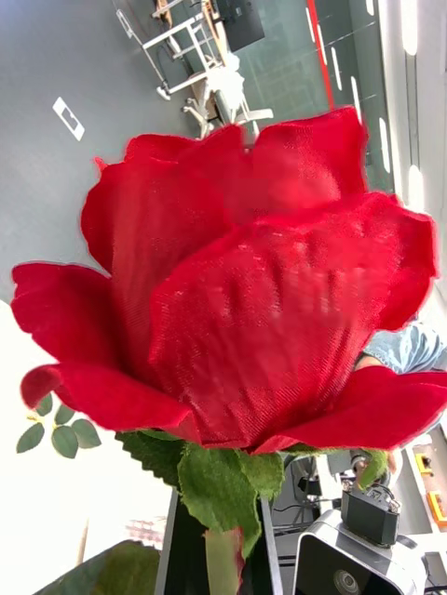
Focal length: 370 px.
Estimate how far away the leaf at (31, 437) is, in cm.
44.0
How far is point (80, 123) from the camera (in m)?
2.22
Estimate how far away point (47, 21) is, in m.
2.19
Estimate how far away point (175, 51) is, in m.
4.47
